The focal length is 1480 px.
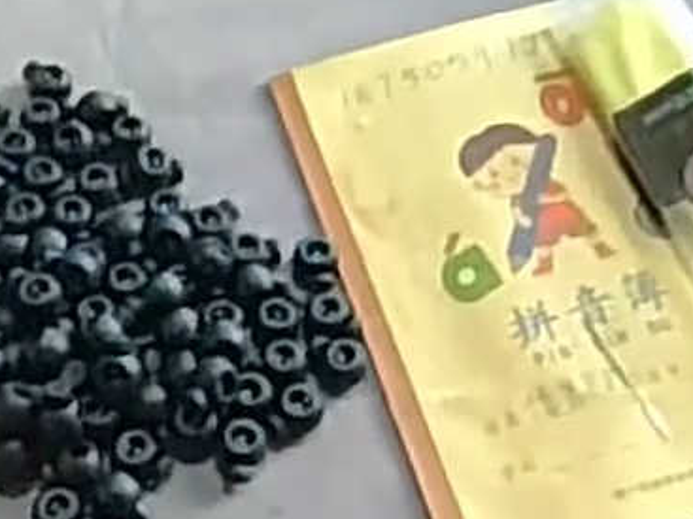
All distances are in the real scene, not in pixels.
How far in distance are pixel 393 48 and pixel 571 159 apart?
0.272 feet

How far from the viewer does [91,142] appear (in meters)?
0.521

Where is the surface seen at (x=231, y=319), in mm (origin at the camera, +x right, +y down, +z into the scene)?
(-37, 20, 479)

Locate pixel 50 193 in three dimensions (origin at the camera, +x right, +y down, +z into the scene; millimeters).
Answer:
(-103, -23, 507)

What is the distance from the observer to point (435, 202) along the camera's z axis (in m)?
0.517

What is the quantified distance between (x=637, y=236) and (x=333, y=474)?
134mm

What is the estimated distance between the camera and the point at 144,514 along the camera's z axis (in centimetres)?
44.8

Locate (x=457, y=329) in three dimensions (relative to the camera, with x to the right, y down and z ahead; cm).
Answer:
(3.7, 2.3, 49.0)

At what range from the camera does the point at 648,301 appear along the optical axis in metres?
0.494

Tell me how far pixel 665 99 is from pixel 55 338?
225 mm

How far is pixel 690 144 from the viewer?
51.2 cm

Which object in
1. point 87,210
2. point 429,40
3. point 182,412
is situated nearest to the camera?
point 182,412

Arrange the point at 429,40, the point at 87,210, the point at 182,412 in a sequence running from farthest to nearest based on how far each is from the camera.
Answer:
the point at 429,40, the point at 87,210, the point at 182,412

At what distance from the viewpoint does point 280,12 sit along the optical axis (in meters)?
0.573

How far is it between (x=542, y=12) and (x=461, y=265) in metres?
0.117

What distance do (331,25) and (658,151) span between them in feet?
0.443

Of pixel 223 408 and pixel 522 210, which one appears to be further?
pixel 522 210

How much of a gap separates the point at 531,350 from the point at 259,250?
0.097 meters

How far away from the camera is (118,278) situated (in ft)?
1.579

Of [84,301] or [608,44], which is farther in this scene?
[608,44]

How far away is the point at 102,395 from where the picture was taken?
0.454 meters

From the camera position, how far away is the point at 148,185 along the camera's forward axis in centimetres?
51.6
